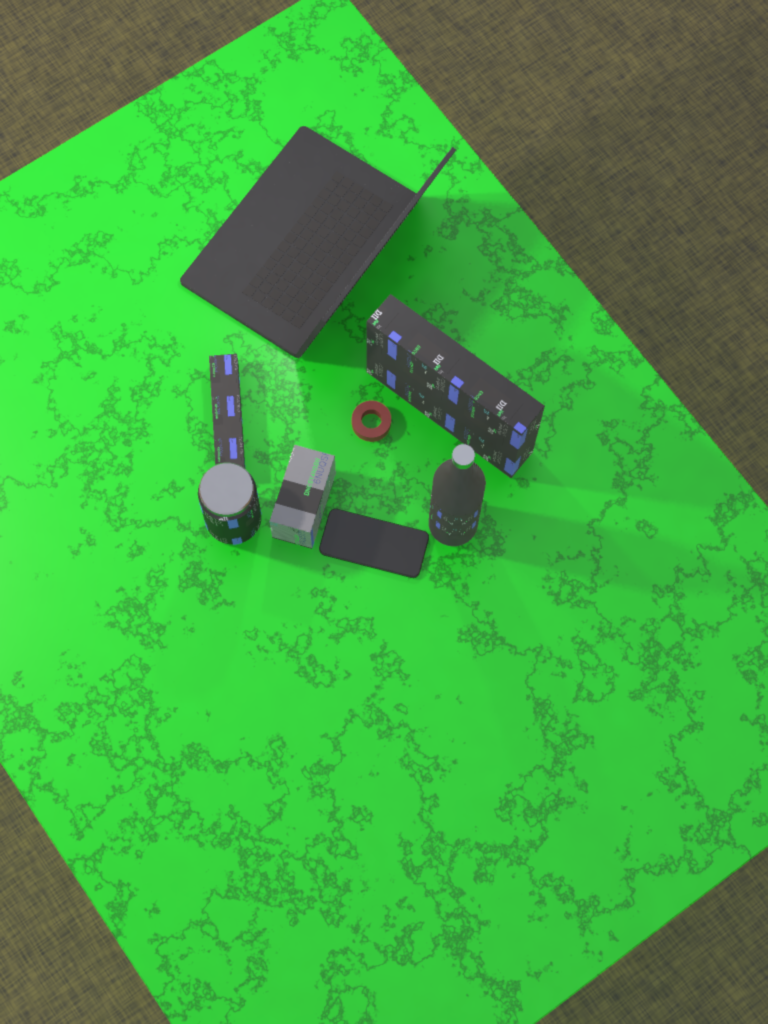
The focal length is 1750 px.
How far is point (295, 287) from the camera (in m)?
2.783
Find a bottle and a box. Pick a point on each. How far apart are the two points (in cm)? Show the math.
Bottle: pixel (456, 498), depth ≈ 247.2 cm
Box: pixel (452, 386), depth ≈ 254.7 cm
Offset in the image plane ≈ 16.4 cm
Depth offset = 254.7 - 247.2 = 7.5 cm
Total distance = sqrt(offset in the image plane^2 + depth offset^2) = sqrt(16.4^2 + 7.5^2) = 18.0 cm
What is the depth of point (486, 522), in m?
2.675
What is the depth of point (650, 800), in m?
2.544
